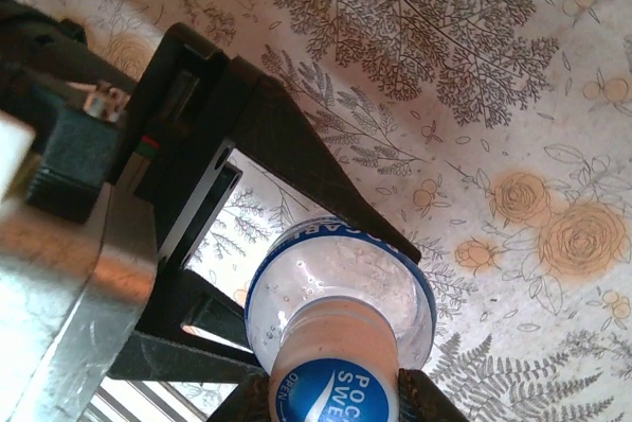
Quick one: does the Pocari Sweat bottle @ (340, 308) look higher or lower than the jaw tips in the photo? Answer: Higher.
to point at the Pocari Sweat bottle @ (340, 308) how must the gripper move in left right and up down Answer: 2 mm right, then 12 mm up.
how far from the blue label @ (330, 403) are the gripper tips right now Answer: 6 mm.
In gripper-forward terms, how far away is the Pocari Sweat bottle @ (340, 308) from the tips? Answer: 18 mm.
